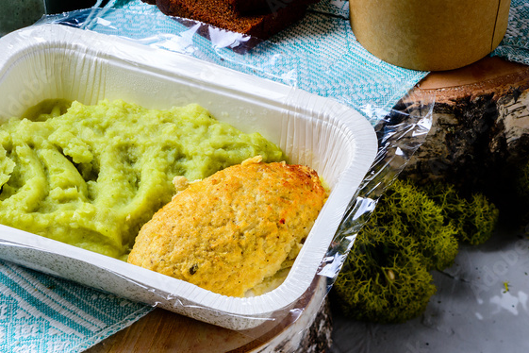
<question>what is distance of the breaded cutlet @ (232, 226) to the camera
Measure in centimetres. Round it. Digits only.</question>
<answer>58</answer>
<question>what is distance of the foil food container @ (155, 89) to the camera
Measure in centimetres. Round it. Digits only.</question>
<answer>64</answer>
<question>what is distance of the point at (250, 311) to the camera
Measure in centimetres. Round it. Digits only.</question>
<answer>55</answer>
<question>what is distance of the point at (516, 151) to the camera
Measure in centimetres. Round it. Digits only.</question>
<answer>70</answer>
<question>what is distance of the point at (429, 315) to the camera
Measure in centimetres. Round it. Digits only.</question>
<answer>70</answer>
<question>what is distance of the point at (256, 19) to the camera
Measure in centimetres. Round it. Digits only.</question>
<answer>67</answer>
